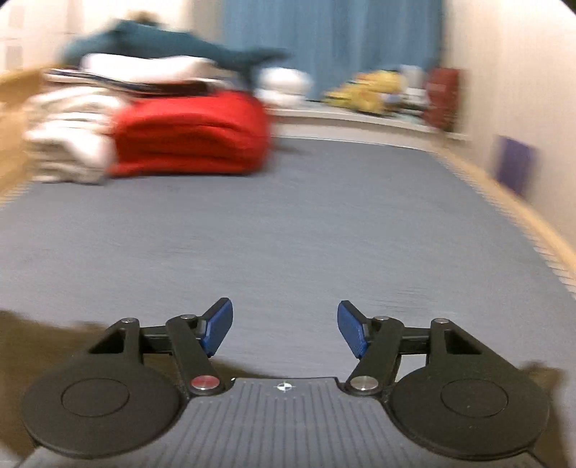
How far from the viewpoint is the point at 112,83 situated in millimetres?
725

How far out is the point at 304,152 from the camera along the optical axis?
1.049 meters

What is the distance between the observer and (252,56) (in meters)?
0.748

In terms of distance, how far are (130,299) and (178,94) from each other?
0.742 m

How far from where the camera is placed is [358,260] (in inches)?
18.78

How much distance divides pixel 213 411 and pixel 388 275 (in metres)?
0.443

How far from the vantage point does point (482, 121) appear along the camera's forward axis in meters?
1.042

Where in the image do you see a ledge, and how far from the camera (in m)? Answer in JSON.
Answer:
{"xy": [360, 117], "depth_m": 1.174}

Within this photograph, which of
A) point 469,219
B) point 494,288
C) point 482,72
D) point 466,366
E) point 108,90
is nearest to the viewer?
point 466,366

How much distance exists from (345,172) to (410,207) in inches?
11.12

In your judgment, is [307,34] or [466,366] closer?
[466,366]

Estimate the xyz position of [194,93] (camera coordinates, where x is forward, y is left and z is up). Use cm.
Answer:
(79.2, 31.7, 51.4)

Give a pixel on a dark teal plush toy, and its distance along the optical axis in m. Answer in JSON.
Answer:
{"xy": [172, 43], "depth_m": 0.760}

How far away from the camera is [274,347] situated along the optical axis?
0.325 m

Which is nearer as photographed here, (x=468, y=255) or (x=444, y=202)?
(x=468, y=255)

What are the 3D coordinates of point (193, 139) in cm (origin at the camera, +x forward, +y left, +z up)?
(75.3, 28.6, 31.5)

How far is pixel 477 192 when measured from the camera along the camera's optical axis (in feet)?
2.599

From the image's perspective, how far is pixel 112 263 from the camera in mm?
454

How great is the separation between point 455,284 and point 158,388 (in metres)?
0.499
